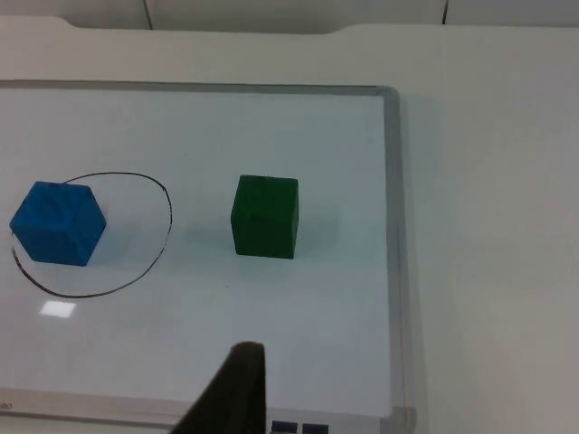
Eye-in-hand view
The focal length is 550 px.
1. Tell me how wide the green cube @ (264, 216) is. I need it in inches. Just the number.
2.1
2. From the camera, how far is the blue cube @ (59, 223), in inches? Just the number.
17.3
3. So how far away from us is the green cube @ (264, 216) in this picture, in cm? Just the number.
43.2
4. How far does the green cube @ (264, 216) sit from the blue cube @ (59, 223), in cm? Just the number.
16.3
